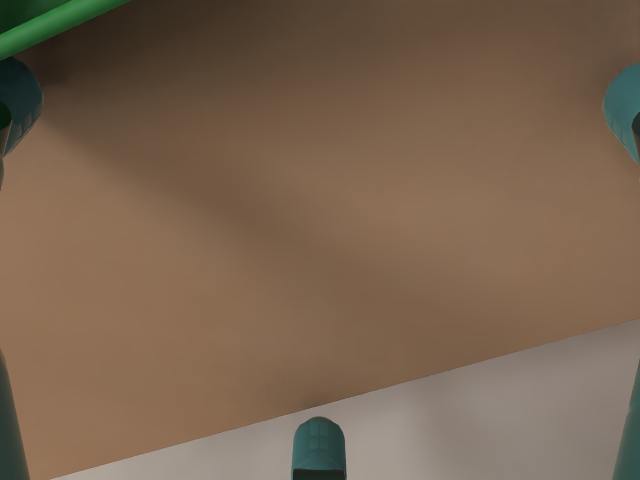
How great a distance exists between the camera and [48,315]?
0.557ft

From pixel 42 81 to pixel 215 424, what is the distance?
0.461 feet

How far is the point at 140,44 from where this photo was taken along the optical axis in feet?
0.40

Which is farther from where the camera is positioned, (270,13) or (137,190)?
(137,190)

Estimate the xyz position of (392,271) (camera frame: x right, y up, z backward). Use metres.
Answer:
(0.023, -0.010, -0.162)

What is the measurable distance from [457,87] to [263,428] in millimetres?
244

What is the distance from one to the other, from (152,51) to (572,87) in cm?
10.5

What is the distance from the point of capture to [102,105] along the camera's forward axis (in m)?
0.13

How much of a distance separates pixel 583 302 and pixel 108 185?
155 millimetres

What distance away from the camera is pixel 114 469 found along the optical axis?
32.7 centimetres

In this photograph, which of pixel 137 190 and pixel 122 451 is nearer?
pixel 137 190

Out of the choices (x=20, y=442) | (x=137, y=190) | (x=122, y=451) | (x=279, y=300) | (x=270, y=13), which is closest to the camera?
(x=20, y=442)

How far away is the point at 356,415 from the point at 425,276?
0.15 metres

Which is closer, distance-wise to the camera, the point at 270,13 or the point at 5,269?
the point at 270,13

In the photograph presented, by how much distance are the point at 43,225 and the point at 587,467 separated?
0.769ft

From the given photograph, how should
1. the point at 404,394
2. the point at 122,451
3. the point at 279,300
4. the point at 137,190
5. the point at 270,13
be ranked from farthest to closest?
1. the point at 404,394
2. the point at 122,451
3. the point at 279,300
4. the point at 137,190
5. the point at 270,13

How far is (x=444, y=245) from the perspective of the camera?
0.16 meters

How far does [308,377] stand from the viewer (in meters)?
0.19

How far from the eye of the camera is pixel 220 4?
0.12 metres

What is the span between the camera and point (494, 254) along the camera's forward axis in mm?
159

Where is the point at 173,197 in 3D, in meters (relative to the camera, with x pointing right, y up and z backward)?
(-0.042, 0.012, -0.145)

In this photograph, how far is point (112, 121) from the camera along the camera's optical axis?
0.434ft

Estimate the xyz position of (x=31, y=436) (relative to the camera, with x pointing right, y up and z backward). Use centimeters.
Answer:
(-11.8, -8.0, -20.7)
